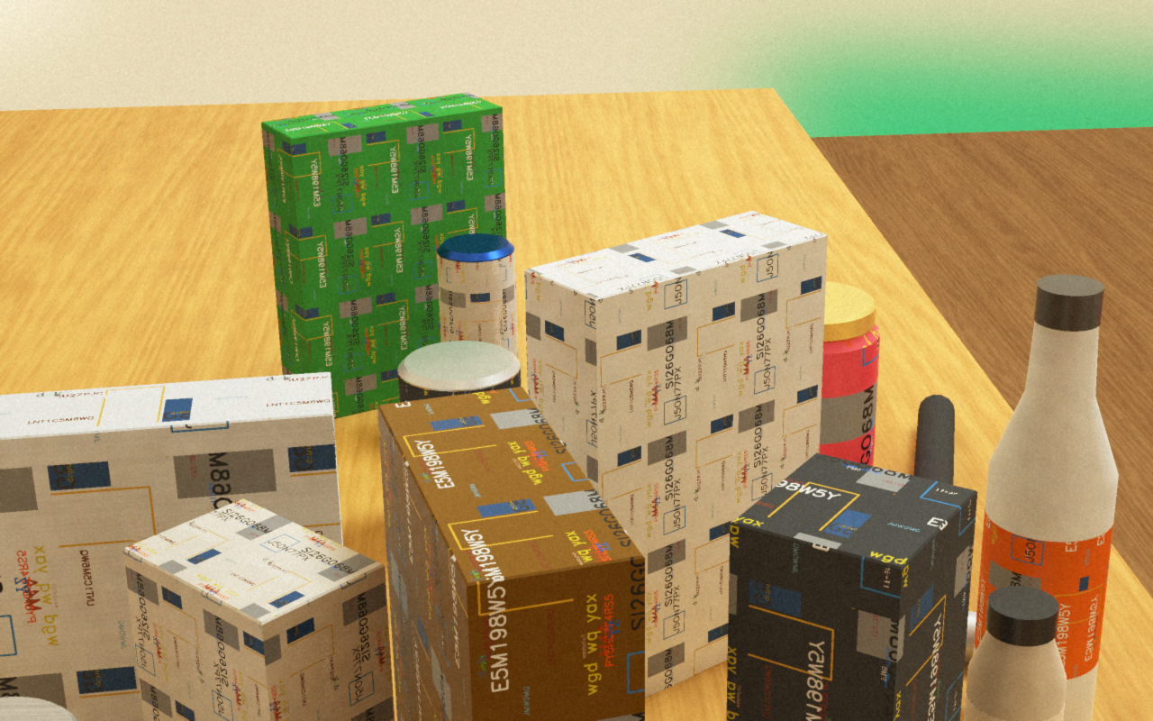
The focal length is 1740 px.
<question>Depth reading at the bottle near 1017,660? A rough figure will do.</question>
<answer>I'd estimate 75 cm.</answer>
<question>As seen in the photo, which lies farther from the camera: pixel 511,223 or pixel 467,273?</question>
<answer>The farther one is pixel 511,223.</answer>
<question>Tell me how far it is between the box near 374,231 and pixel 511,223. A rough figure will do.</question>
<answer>About 48 cm, straight-line.</answer>
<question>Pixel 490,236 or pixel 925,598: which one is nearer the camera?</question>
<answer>Pixel 925,598 is closer to the camera.</answer>
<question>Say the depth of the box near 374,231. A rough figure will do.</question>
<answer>The depth is 121 cm.</answer>
